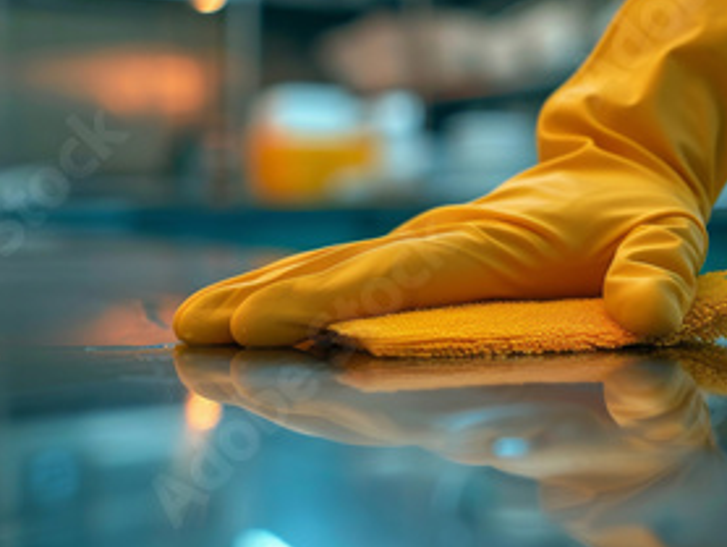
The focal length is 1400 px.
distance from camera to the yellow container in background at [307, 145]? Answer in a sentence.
The yellow container in background at [307, 145] sits about 1.418 meters away.
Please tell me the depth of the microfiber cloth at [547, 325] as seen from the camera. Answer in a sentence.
The camera is 0.434 meters from the microfiber cloth at [547, 325].
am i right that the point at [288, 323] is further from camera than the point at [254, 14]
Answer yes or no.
no
